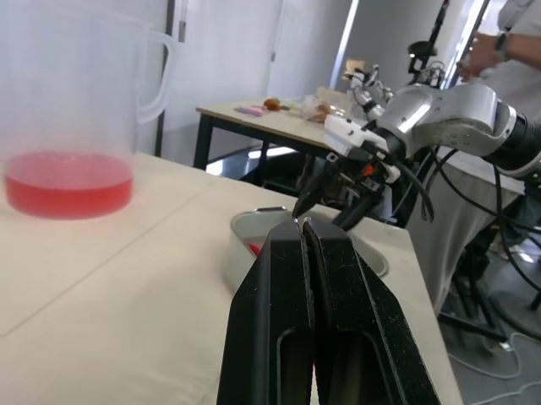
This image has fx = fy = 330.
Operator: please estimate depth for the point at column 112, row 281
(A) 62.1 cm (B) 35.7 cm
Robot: (B)
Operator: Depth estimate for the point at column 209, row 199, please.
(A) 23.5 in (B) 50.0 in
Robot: (A)
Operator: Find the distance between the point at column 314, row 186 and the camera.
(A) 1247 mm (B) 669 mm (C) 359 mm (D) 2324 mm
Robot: (C)
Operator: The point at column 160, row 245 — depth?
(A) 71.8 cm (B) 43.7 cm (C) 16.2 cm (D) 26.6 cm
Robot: (B)
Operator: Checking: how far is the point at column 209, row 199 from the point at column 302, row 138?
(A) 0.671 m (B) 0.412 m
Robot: (A)
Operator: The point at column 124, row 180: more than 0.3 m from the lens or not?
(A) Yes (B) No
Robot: (A)
